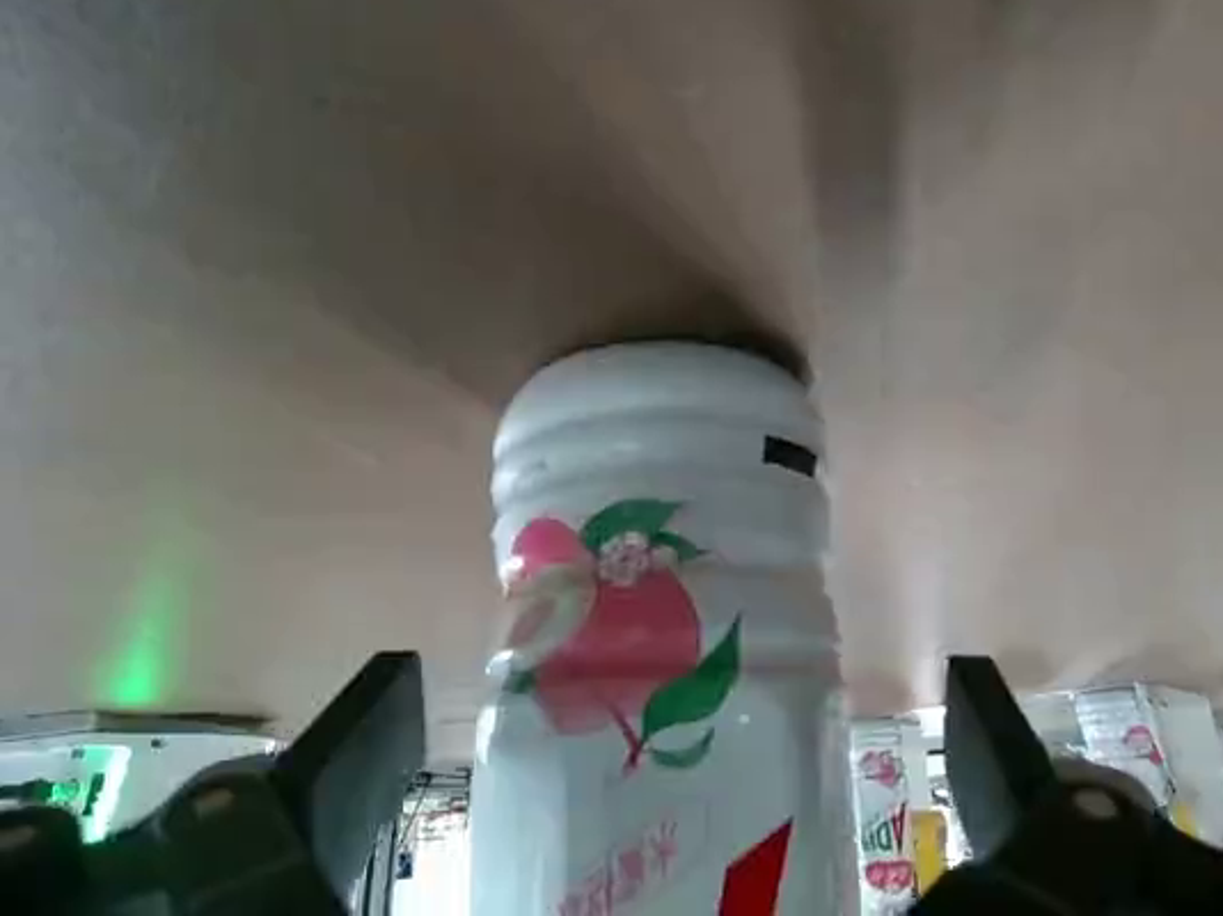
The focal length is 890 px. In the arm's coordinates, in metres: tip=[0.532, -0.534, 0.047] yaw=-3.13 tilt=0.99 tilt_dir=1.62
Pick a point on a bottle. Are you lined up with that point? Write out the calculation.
Bottle: at (663, 621)
Spot straight below the gripper: (679, 390)
Offset right in the image: about -0.002 m
Offset up in the image: about 0.026 m (measured in the arm's xy plane; from this camera angle, the point appears below the landing spot)
Image right, in the arm's axes = (cos(yaw), sin(yaw)) = (cos(-3.13), sin(-3.13)) = (-1.000, -0.012)
Image up, in the arm's axes = (-sin(yaw), cos(yaw)) = (0.012, -1.000)
Move = offset right * image right + offset up * image up = -0.002 * (-1.000, -0.012) + 0.026 * (0.012, -1.000) = (0.002, -0.026) m
Goal = tip + move = (0.532, -0.534) + (0.002, -0.026) = (0.534, -0.560) m
Distance to move = sqrt(0.002^2 + (-0.026)^2) = 0.026 m
Lined up (within 0.02 m)? 0.026 >= 0.02, so no
